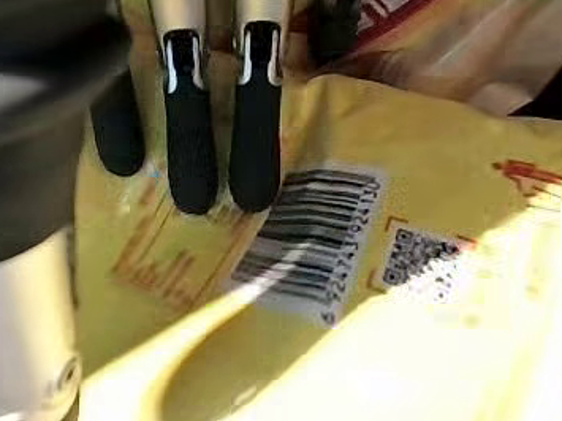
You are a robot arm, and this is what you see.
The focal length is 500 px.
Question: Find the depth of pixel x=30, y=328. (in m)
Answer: approx. 0.067m

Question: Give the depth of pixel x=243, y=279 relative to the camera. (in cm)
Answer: approx. 12.2cm

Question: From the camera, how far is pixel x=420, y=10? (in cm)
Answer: approx. 14.6cm

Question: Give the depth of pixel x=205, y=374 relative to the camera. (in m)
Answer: approx. 0.111m

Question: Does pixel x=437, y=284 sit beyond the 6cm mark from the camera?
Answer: yes

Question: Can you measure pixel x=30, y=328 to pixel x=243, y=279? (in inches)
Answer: approx. 2.4in

